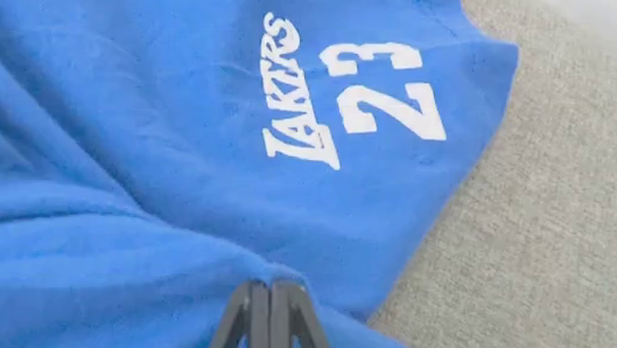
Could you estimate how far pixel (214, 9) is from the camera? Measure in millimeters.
171mm.
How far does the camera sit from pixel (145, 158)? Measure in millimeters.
143mm.
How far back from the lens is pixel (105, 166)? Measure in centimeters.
14.2cm.
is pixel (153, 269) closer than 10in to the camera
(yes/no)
Yes.
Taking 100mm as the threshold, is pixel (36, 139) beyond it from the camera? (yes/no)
Yes.
